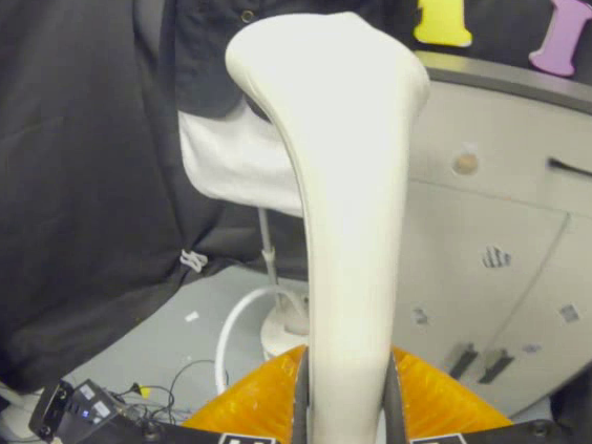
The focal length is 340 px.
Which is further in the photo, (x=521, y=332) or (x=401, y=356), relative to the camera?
(x=521, y=332)

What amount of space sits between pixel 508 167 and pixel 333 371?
1.168 feet

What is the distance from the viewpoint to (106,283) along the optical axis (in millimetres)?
1312

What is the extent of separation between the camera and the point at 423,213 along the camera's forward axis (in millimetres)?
431

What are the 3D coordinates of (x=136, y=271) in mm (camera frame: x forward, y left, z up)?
(1432, 747, -261)

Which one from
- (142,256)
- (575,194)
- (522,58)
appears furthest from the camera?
(142,256)

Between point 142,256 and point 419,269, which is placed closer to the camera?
point 419,269

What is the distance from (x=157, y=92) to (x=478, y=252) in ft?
4.02

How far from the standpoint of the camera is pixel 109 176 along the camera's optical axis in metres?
1.17

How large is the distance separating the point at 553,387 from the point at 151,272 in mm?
1622

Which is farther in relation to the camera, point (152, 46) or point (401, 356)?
point (152, 46)

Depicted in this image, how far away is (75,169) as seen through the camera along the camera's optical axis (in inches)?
40.89

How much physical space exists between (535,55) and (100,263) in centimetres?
177.2

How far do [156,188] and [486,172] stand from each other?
1.33m

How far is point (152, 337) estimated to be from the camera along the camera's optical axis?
4.246 ft

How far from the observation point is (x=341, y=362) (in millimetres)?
116

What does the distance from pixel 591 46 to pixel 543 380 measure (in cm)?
102.5

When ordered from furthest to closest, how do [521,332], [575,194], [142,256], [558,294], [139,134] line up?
1. [142,256]
2. [139,134]
3. [521,332]
4. [558,294]
5. [575,194]

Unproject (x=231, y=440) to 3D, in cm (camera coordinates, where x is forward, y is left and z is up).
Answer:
(6.7, 2.0, -6.3)

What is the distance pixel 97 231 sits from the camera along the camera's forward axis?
1211mm

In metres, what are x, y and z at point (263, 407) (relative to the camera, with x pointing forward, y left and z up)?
(0.092, 0.013, -0.068)

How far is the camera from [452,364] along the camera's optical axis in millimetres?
609

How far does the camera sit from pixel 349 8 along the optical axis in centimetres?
37.1
